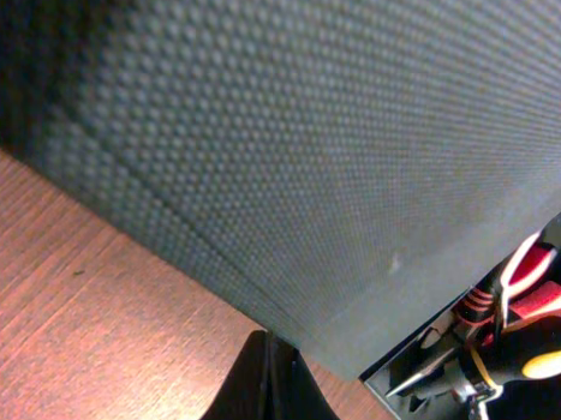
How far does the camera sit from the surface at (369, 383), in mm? about 244 mm
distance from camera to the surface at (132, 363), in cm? about 20.3 cm
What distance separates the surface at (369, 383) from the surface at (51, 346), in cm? about 18.3 cm
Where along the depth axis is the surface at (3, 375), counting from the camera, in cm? about 18.5 cm
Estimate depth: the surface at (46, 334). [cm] about 18.9 cm
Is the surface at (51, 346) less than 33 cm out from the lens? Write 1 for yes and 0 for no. 1
